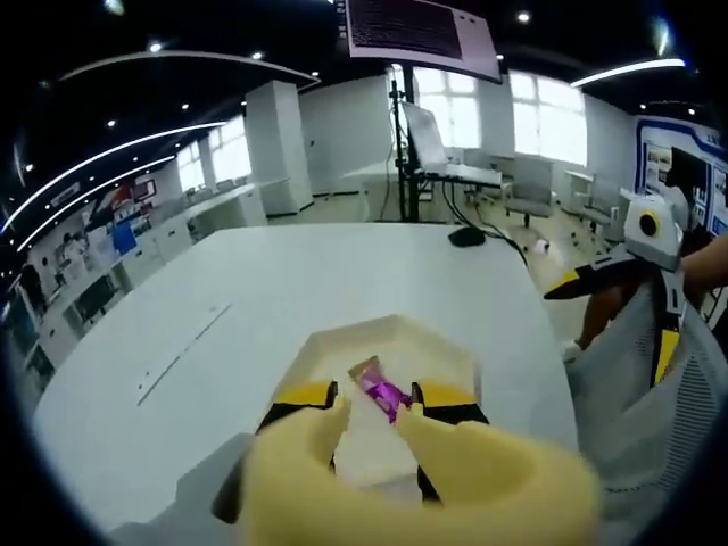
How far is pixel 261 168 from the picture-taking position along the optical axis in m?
3.571

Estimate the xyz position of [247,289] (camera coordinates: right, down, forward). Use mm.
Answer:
(-268, 26, 457)

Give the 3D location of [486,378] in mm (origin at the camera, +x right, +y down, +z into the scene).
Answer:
(128, 116, 237)

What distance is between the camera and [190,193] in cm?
376.7

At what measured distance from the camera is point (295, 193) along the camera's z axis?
12.373 feet

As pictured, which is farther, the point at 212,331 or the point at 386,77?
the point at 386,77

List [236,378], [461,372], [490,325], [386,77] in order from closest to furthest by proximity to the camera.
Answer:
[461,372] < [236,378] < [490,325] < [386,77]

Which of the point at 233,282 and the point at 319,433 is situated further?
the point at 233,282

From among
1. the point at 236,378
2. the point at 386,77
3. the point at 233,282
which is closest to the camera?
the point at 236,378

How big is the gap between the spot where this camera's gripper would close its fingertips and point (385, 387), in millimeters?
116

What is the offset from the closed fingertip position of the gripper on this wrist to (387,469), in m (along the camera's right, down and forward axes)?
(0.014, 0.117, 0.036)

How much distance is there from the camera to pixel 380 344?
11.72 inches

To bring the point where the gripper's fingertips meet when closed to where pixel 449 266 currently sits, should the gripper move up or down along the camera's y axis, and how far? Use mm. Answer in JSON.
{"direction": "up", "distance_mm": 71}

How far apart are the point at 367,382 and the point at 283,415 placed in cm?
17.2

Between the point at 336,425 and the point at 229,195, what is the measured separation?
337.6cm

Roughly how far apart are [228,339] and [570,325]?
5.677 ft

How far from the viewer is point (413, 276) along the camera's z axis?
439 millimetres

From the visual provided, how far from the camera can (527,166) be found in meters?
2.013

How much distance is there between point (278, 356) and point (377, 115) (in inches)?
176.95

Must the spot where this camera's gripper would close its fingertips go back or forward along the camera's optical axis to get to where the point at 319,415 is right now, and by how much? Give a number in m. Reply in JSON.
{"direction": "back", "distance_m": 0.049}

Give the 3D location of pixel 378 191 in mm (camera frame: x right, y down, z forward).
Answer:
(36, -838, 2248)

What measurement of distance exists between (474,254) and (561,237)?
9.102 feet

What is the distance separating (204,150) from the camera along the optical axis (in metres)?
4.014

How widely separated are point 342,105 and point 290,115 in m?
1.025

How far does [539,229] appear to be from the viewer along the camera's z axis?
8.173 feet

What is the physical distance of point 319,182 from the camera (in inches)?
178.32

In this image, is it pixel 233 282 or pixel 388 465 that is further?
pixel 233 282
